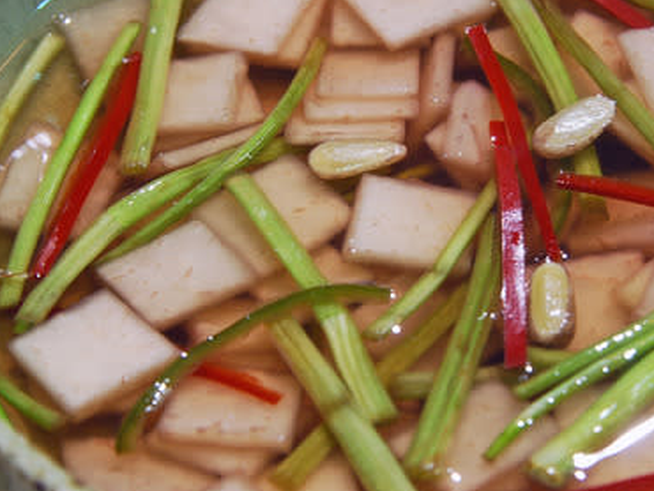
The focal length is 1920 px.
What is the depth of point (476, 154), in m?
0.334
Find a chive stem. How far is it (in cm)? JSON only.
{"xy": [62, 166], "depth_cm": 33.5}
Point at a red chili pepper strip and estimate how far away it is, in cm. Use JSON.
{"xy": [615, 488], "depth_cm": 29.3}
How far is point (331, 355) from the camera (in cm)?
31.0
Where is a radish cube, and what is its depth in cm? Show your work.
Location: (92, 354)
Opposite edges: (18, 362), (174, 345)
Span in pixels = √((174 − 18)² + (362 − 345)²) = 157 px
Physical span ≈ 2.5 cm
Distance from the camera = focal length × physical span ÷ span in pixels = 1920 × 2.5 ÷ 157 = 30.6 cm
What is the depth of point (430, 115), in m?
0.344
